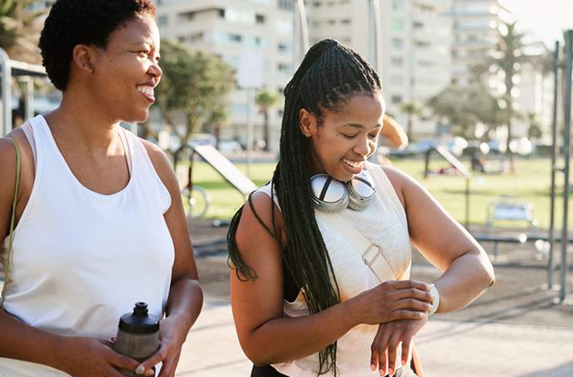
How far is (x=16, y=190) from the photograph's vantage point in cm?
185

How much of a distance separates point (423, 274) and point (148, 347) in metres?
8.29

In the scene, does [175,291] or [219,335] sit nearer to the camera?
[175,291]

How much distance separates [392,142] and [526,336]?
2.01m

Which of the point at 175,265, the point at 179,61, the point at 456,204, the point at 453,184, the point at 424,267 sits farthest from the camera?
the point at 179,61

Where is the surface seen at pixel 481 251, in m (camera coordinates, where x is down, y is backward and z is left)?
(0.17, -2.05, -0.52)

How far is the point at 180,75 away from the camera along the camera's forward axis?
53.7 meters

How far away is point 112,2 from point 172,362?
0.92m

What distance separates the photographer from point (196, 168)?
36.3 meters

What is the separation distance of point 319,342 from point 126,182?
2.20ft

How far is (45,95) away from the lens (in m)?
67.2

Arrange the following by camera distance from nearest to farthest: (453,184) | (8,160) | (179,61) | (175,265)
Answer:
(8,160) < (175,265) < (453,184) < (179,61)

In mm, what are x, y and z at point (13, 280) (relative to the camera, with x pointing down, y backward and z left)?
(224, -1912, 668)

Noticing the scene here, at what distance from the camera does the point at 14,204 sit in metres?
1.85

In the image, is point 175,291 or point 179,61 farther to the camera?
point 179,61

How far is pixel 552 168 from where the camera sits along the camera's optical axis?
318 inches

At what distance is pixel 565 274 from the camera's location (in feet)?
25.7

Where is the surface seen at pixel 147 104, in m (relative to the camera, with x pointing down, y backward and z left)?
(-0.22, -2.04, 0.36)

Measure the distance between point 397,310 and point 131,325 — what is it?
58 cm

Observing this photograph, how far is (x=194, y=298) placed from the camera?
2.13 m

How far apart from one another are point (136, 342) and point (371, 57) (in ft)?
26.4

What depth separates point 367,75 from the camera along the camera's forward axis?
195 centimetres

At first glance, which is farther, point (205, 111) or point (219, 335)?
point (205, 111)
